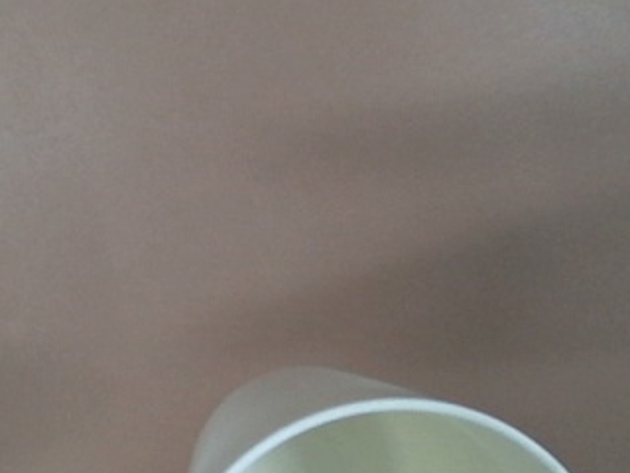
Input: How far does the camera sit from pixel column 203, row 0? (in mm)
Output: about 381 mm
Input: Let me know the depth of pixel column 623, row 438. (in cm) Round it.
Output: about 45 cm
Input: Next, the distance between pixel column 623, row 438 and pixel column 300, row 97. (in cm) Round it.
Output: about 26 cm
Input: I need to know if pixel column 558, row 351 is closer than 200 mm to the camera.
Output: no
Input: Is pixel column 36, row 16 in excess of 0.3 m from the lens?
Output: yes
